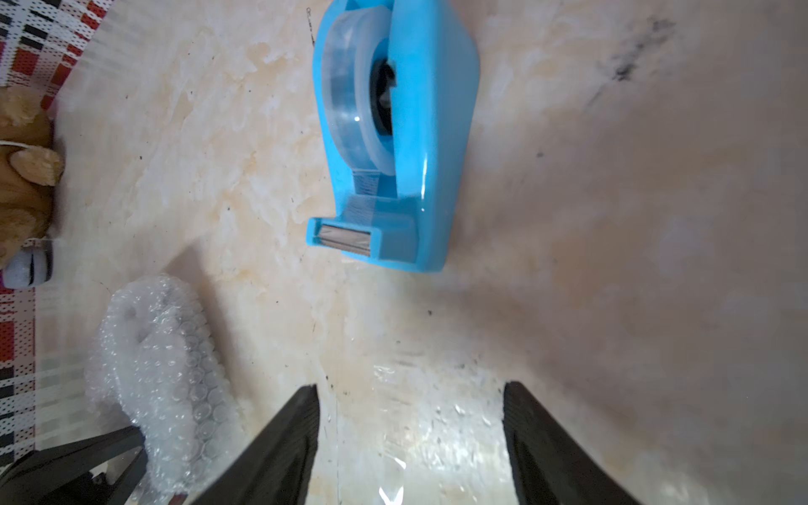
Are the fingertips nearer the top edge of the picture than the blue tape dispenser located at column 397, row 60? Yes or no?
No
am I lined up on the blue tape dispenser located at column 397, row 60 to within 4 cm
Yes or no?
No
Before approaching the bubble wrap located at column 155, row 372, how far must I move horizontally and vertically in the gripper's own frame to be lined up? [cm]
16.7 cm to the left / 6.5 cm down
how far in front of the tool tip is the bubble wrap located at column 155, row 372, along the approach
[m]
0.070 m
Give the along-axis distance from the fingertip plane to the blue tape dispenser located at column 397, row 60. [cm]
4.9 cm
